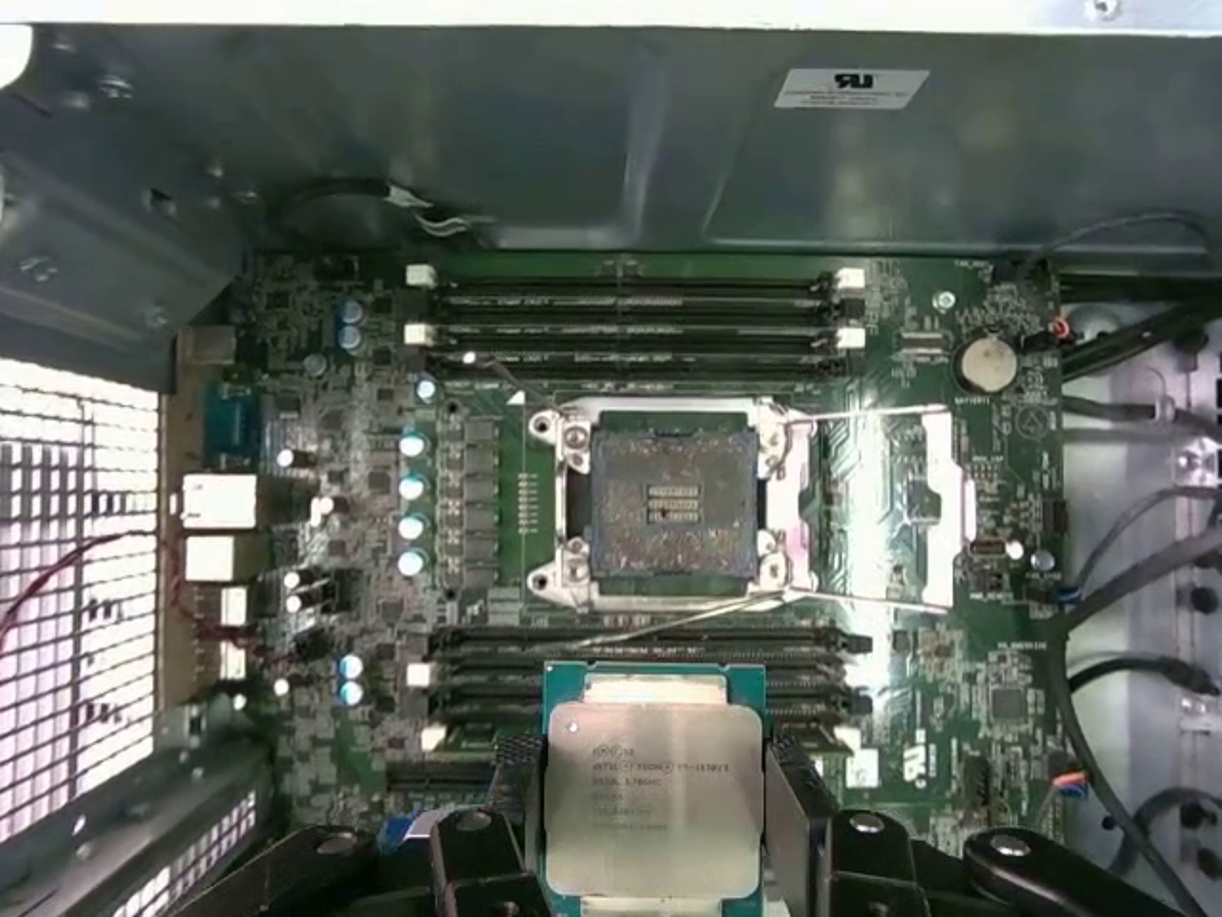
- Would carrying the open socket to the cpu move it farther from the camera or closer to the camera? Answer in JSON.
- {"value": "closer"}
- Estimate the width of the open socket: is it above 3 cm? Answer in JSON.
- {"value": true}
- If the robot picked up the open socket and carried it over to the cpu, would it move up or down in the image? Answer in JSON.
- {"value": "down"}
